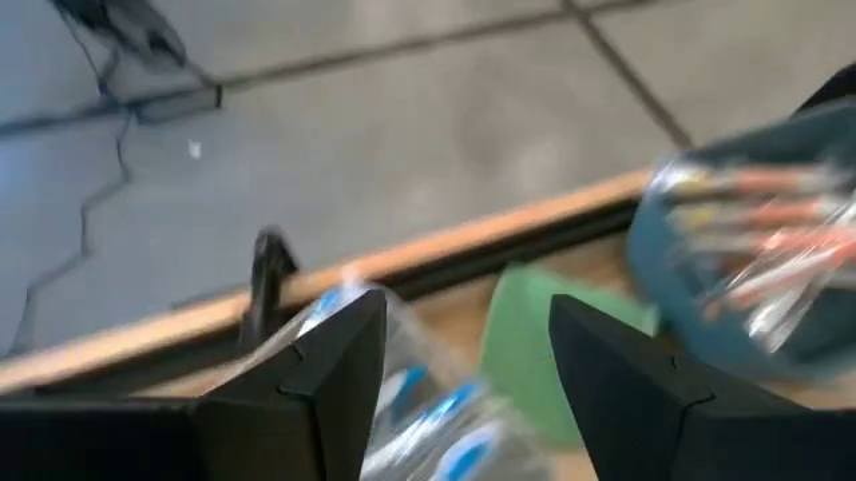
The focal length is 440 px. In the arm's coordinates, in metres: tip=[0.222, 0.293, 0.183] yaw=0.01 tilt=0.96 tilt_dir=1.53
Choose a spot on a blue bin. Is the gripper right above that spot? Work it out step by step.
Blue bin: at (816, 135)
Where the gripper would land: (438, 419)
Error right in the image ~ 0.271 m
Error up in the image ~ 0.191 m
Image right, in the arm's axes = (cos(yaw), sin(yaw)) = (cos(0.01), sin(0.01)) = (1.000, 0.010)
Image up, in the arm's axes = (-sin(yaw), cos(yaw)) = (-0.010, 1.000)
Move = error right * image right + error up * image up = 0.271 * (1.000, 0.010) + 0.191 * (-0.010, 1.000) = (0.269, 0.194) m
Goal = tip + move = (0.222, 0.293) + (0.269, 0.194) = (0.491, 0.487) m
Distance to move = sqrt(0.269**2 + 0.194**2) = 0.332 m
Lined up (within 0.02 m)? 0.332 >= 0.02, so no
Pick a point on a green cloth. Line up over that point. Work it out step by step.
Green cloth: at (518, 365)
Where the gripper would land: (438, 419)
Error right in the image ~ 0.054 m
Error up in the image ~ 0.044 m
Image right, in the arm's axes = (cos(yaw), sin(yaw)) = (cos(0.01), sin(0.01)) = (1.000, 0.010)
Image up, in the arm's axes = (-sin(yaw), cos(yaw)) = (-0.010, 1.000)
Move = error right * image right + error up * image up = 0.054 * (1.000, 0.010) + 0.044 * (-0.010, 1.000) = (0.054, 0.045) m
Goal = tip + move = (0.222, 0.293) + (0.054, 0.045) = (0.276, 0.338) m
Distance to move = sqrt(0.054**2 + 0.045**2) = 0.070 m
Already lined up (within 0.02 m)? 0.070 >= 0.02, so no
